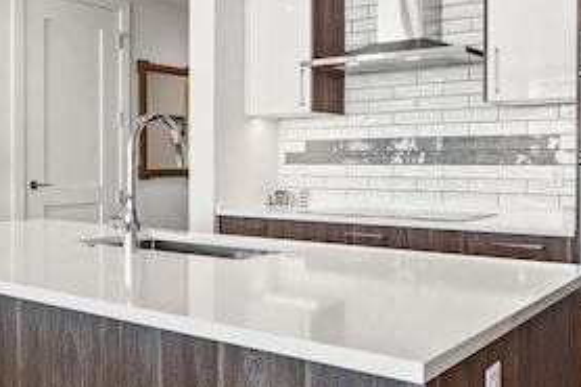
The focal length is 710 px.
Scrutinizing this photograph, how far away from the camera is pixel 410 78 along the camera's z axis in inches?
163

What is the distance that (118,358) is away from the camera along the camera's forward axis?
166 centimetres

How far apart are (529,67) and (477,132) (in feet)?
2.03

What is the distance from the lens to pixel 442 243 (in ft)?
11.0

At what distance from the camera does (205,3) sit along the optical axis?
4.15 meters

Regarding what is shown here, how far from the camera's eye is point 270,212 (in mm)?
3975

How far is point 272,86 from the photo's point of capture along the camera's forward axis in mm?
4221

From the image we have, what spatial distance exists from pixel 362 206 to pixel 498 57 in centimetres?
124

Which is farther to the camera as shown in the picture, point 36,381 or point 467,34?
point 467,34

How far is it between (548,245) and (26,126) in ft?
11.8

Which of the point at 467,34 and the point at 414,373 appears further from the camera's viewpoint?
the point at 467,34

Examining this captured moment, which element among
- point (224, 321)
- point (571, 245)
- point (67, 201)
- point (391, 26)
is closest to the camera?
point (224, 321)

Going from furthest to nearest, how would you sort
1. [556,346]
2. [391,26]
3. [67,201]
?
[67,201]
[391,26]
[556,346]

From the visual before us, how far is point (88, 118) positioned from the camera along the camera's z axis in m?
5.44

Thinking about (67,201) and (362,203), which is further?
(67,201)

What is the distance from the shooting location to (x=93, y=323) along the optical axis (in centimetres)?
171

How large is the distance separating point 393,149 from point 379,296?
2792mm

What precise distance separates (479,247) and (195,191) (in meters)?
1.75

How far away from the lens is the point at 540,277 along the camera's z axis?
5.69 feet

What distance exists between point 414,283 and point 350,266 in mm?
276

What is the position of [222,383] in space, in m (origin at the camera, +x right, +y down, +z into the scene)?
(-0.14, 0.39, 1.46)

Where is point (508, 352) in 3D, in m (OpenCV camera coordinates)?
(0.42, 0.31, 1.43)

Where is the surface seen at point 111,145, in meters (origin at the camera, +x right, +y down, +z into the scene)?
(-1.45, -0.39, 5.65)
